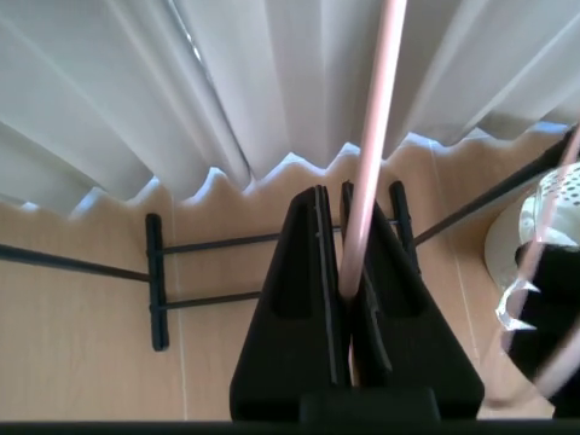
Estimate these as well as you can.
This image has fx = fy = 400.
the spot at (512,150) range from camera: 119.1 centimetres
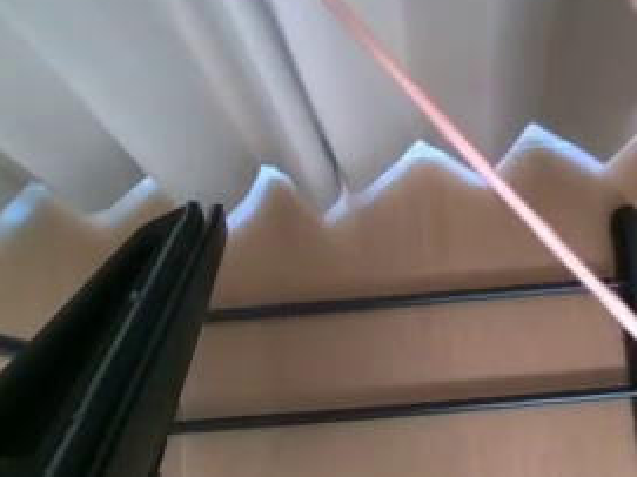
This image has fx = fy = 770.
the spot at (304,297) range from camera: 119.0 centimetres
